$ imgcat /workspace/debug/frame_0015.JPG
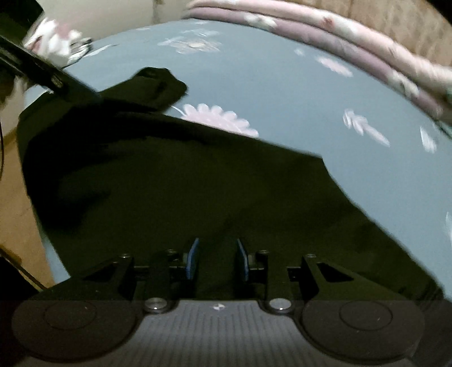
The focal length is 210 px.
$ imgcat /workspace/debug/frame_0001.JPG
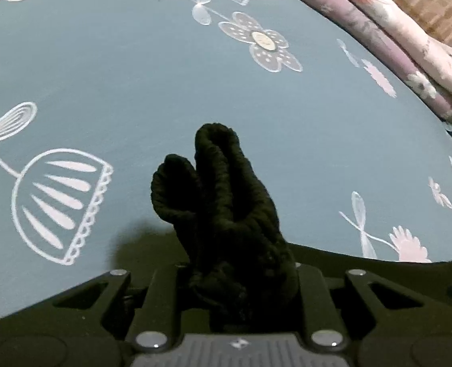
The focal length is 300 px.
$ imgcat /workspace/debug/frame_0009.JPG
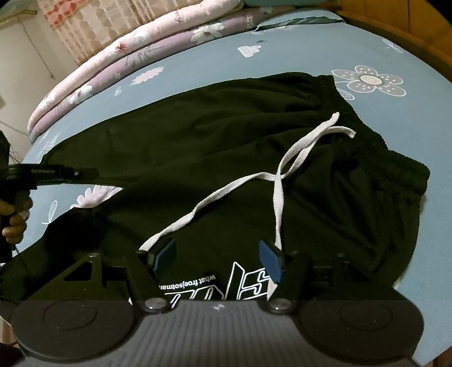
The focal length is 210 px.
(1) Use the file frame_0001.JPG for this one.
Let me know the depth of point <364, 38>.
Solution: Its depth is about 35.0 inches.
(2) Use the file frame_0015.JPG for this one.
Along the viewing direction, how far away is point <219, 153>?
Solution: Roughly 9.7 inches.
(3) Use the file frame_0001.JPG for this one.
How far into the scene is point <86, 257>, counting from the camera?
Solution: I'd say 8.2 inches.
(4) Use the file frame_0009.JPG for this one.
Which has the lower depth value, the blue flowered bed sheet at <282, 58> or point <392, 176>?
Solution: Pretty sure it's point <392, 176>.
